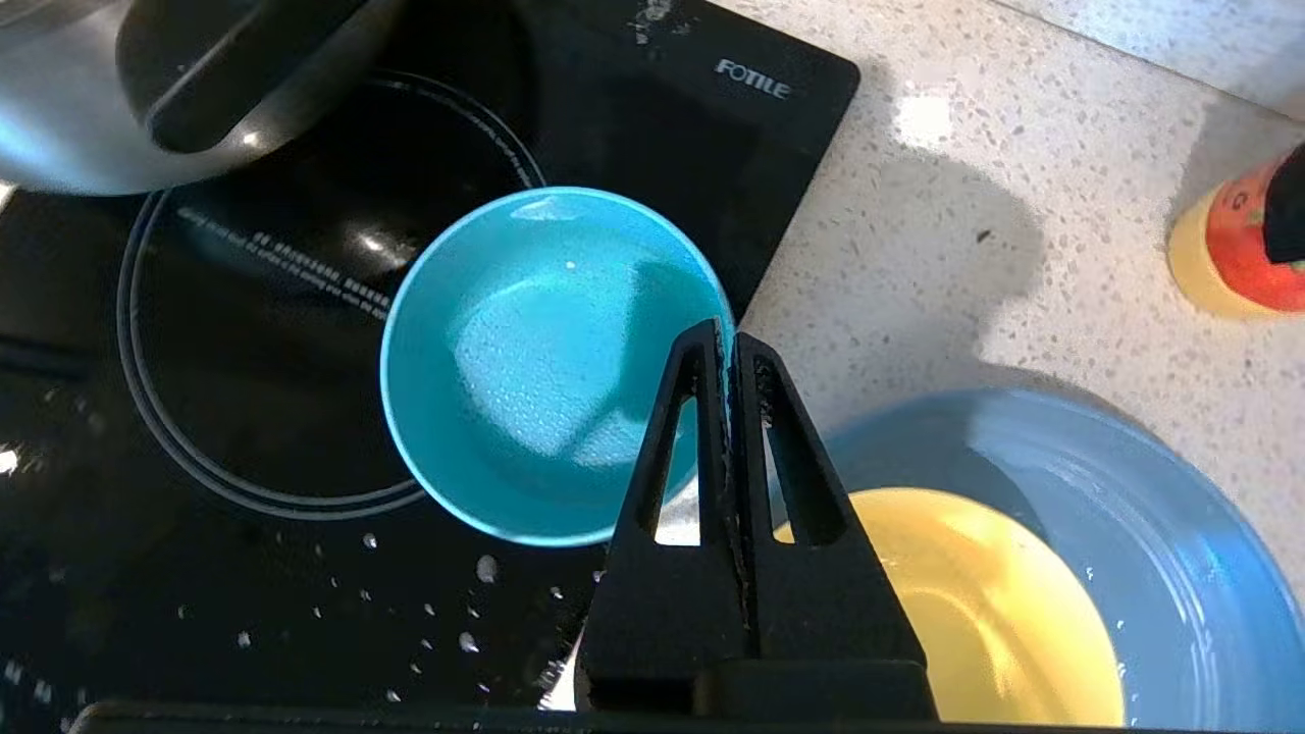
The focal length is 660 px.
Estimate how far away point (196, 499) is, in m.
0.247
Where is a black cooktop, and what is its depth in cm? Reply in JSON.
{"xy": [238, 567], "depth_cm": 24.3}
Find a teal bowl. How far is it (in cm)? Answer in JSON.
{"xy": [555, 292], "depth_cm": 19.8}
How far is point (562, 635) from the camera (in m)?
0.233
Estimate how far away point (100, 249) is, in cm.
26.1
